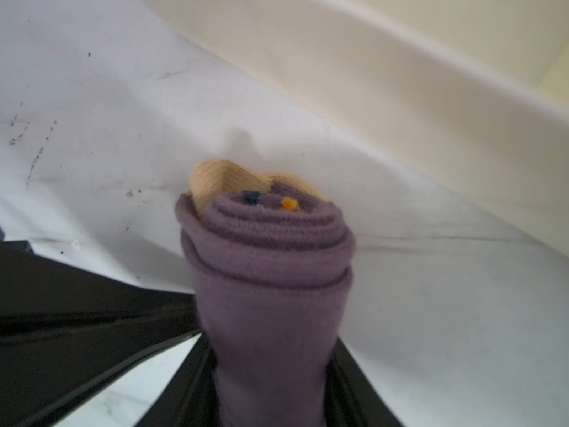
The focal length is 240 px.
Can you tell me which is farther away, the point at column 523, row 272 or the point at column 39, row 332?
point at column 523, row 272
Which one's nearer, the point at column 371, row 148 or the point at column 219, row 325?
point at column 219, row 325
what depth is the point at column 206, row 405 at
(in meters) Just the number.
0.076
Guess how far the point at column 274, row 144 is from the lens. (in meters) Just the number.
0.103
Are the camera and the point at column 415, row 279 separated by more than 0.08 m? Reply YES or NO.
YES
